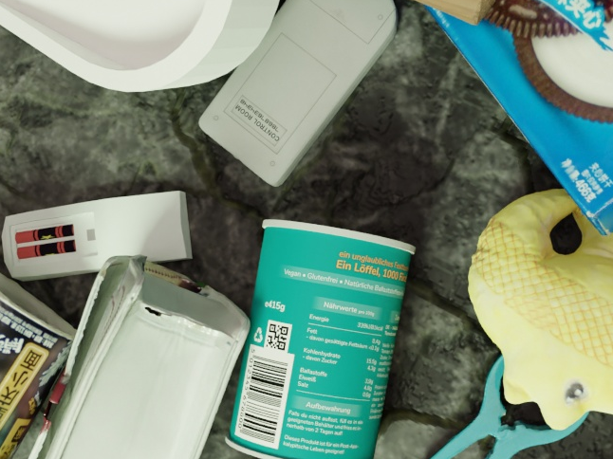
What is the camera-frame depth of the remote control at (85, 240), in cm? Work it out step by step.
Opposite edges: (3, 249), (189, 223)
Physical span across the line of sight ≈ 13.8 cm
Span in the image = √((189 − 3)² + (249 − 223)²) = 188 px
Focal length ≈ 870 px
Distance = focal length × physical span / span in the image = 870 × 13.8 / 188 = 63.9 cm
